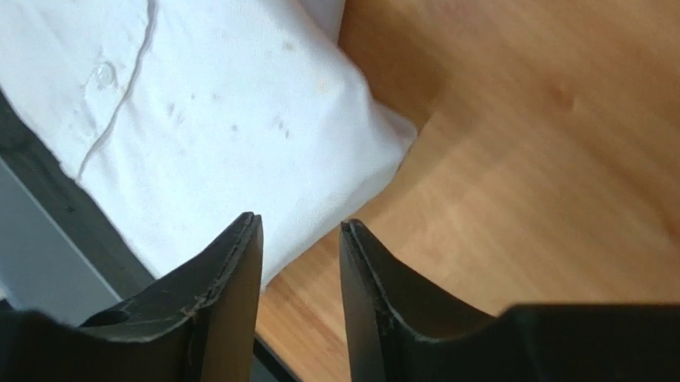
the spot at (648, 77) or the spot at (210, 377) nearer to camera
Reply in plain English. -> Of the spot at (648, 77) and the spot at (210, 377), the camera is closer to the spot at (210, 377).
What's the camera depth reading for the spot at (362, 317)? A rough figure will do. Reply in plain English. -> The spot at (362, 317) has a depth from the camera of 78 mm.
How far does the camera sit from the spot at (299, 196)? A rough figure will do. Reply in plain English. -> The distance from the camera to the spot at (299, 196) is 193 mm.
